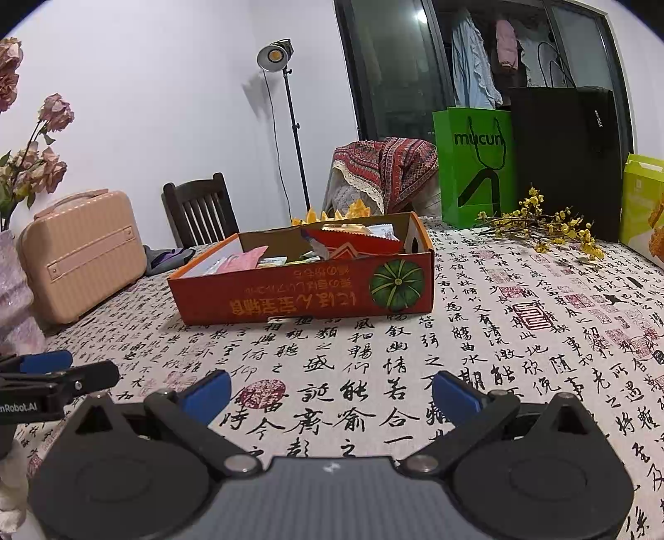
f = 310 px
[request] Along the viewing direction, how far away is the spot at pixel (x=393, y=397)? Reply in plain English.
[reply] Estimated at 22.8 centimeters.
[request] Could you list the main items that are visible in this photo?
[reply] Visible items include an open cardboard box with packets, a small hard-shell case, pink flowers in a vase, yellow blossoms, a green bag, a dark chair, a standing lamp, a patterned red textile, hanging clothes and parts of robotic grippers.
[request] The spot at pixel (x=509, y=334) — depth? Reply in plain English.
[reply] It's roughly 26.9 centimeters from the lens.
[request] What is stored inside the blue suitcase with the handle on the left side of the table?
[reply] The case on the left is pink-beige rather than blue, and it is closed, so its contents cannot be seen.
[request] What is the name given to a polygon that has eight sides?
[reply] A polygon with eight sides is called an octagon.
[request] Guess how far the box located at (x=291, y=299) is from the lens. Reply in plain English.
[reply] About 35.0 centimeters from the camera.
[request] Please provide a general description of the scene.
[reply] The photo shows an indoor room with white walls, in which a table is covered by a cloth printed with East Asian calligraphy. An open cardboard box of packaged items stands on the cloth, with bags, flowers and a small case around it. Behind the table are a chair, a lamp on a stand and a window or glazed opening with clothes hanging beyond it.
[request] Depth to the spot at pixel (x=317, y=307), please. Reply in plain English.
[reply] The depth is 35.1 centimeters.
